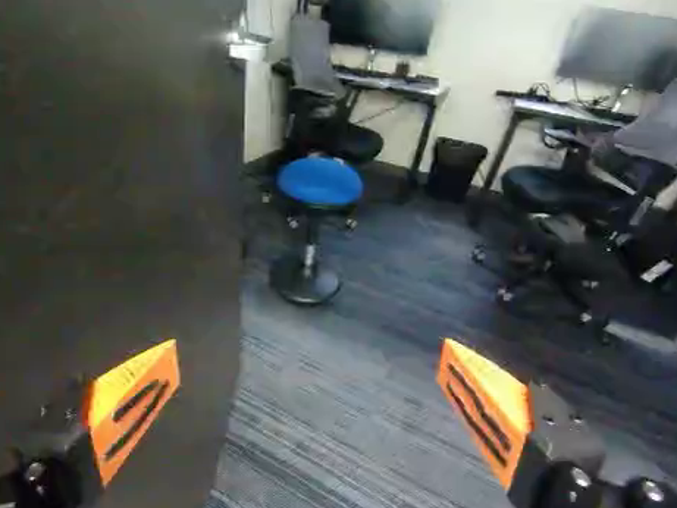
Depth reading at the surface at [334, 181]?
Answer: 1.34 m
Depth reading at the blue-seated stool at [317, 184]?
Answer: 1.30 m
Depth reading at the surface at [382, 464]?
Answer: 1.01 m
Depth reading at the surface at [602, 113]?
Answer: 2.29 m
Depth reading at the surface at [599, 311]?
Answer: 1.87 m
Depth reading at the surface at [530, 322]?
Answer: 1.70 m
